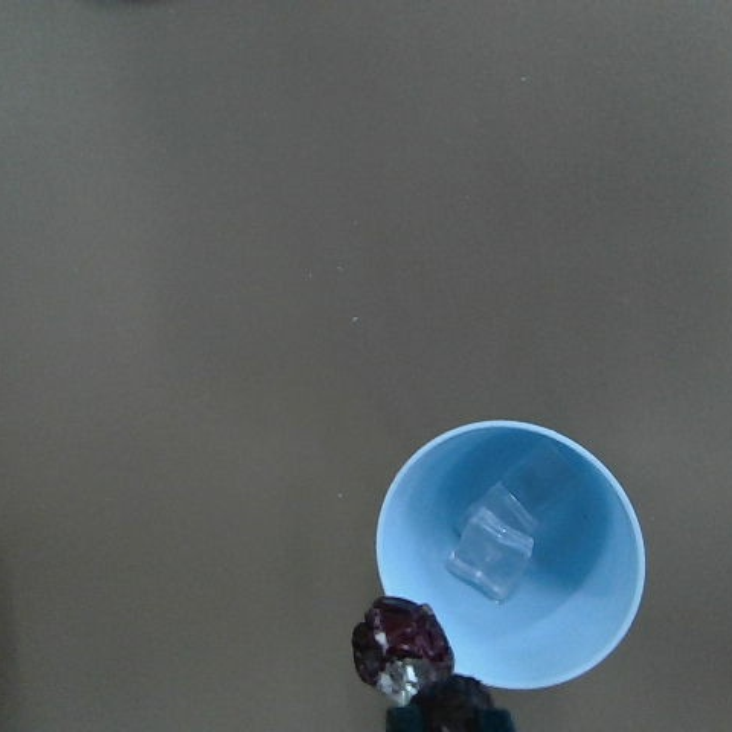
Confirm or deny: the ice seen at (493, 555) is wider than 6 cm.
no
